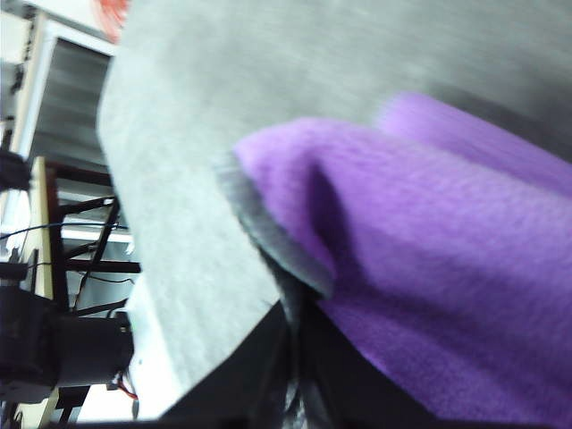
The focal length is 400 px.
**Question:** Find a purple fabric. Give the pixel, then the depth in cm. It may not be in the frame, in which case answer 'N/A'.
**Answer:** (430, 250), 11 cm

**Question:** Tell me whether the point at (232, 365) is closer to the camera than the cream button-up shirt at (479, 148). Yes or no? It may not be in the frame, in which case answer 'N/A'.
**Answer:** N/A

